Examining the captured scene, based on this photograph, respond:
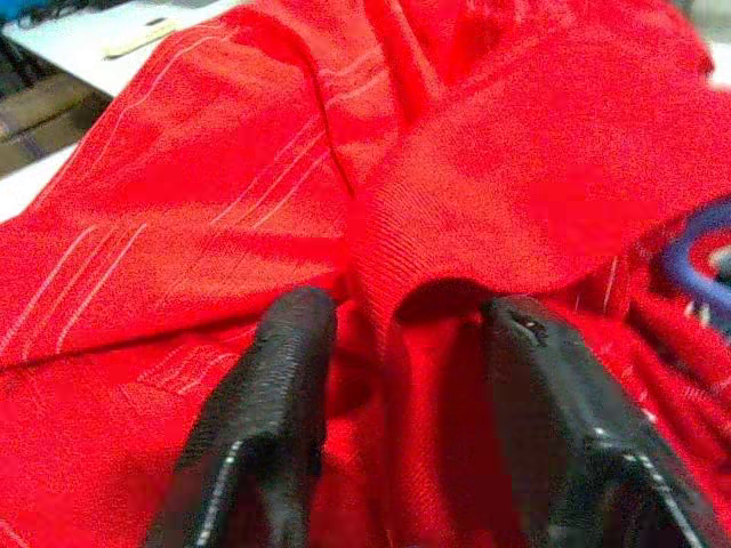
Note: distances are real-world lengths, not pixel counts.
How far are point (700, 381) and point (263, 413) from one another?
9.9 centimetres

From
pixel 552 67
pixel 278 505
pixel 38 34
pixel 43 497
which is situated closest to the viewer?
pixel 278 505

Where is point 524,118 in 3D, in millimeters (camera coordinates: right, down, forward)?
(41, -40, 117)

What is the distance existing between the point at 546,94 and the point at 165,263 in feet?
0.351

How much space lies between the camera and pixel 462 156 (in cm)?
11.2

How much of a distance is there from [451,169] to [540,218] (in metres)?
0.024

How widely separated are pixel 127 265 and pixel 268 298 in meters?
0.035

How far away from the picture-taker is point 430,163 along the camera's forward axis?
0.110 m

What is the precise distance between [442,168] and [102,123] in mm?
106

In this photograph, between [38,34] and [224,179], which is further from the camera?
[38,34]

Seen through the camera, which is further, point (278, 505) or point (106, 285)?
point (106, 285)

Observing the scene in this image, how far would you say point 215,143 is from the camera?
0.134 metres

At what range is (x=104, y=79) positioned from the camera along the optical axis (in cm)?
60.5

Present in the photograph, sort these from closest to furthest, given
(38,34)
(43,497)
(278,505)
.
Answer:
(278,505) < (43,497) < (38,34)

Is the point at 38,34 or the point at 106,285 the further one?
the point at 38,34

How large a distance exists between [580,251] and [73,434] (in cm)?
11.5

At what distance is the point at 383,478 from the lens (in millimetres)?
92

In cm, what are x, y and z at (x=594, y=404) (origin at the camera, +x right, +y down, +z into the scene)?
(3.1, 1.8, 6.2)

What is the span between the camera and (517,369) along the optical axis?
75mm

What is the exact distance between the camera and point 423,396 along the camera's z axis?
0.096 meters

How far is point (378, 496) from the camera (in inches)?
3.63

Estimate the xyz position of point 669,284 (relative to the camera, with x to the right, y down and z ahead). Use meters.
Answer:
(0.075, 0.003, 0.112)

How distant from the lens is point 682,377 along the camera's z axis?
0.346 ft
